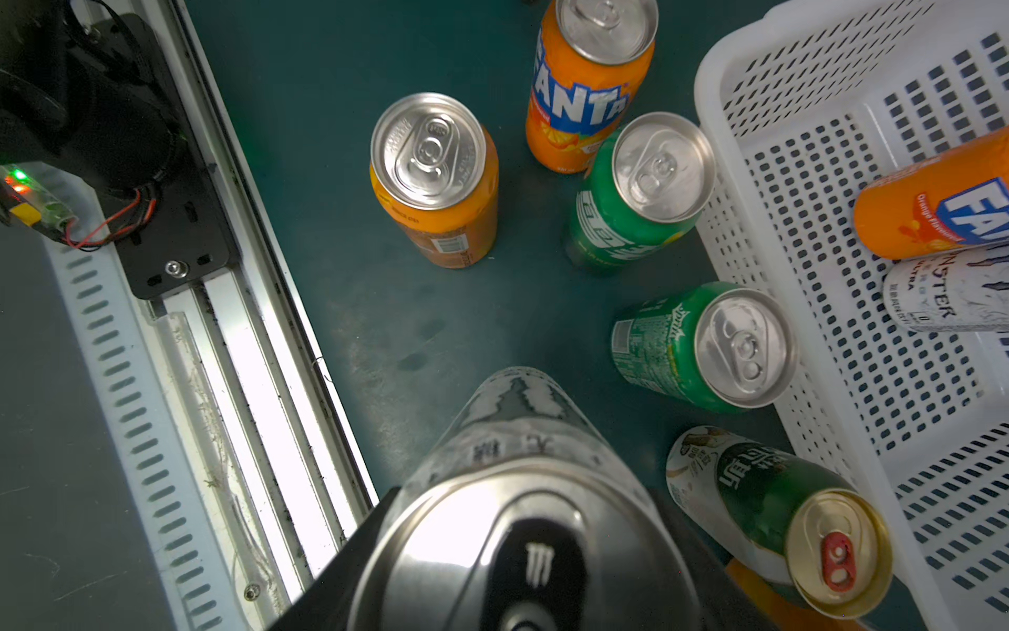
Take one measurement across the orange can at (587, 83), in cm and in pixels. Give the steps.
Physical size ~ 6.2 cm
Edge pixels: (533, 76), (637, 90)
Apparent size = sqrt((637 - 533)**2 + (90 - 76)**2) = 105 px
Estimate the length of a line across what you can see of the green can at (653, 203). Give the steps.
Physical size ~ 6.1 cm
Edge pixels: (588, 169), (693, 224)
Apparent size = sqrt((693 - 588)**2 + (224 - 169)**2) = 119 px
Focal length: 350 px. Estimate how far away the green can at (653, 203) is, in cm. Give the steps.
Depth = focal length * physical size / apparent size = 350 * 6.1 / 119 = 17.9 cm
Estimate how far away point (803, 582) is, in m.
0.170
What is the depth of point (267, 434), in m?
0.261
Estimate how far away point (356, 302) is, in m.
0.279
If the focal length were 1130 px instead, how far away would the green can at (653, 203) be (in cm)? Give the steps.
Depth = focal length * physical size / apparent size = 1130 * 6.1 / 119 = 57.9 cm
